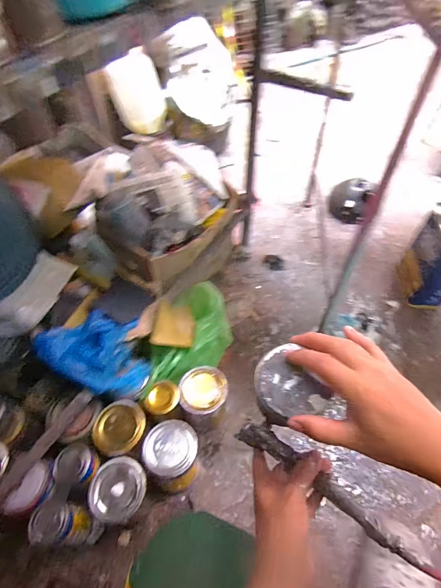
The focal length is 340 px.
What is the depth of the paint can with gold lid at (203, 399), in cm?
77.9
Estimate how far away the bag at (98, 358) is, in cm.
74.1
